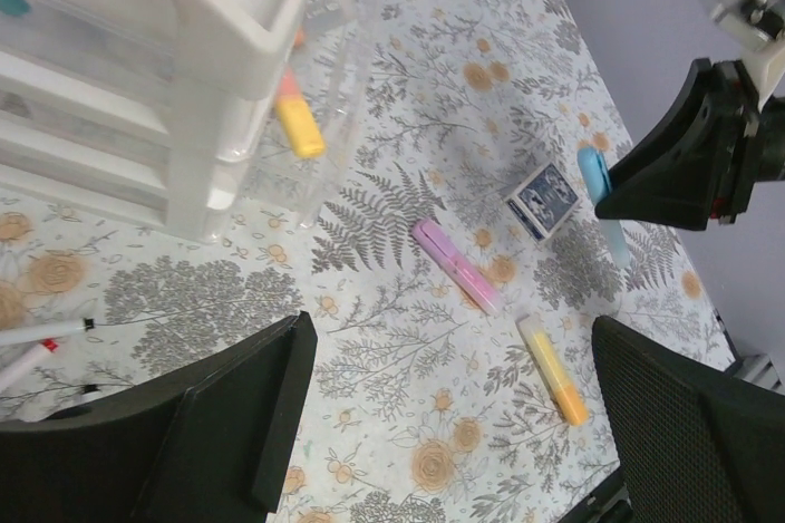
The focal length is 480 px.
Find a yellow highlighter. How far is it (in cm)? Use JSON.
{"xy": [564, 391], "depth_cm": 48.2}
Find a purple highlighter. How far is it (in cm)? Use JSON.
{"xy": [429, 235], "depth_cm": 45.7}
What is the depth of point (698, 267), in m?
0.748
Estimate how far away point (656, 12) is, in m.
0.699
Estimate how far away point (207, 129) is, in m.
0.232
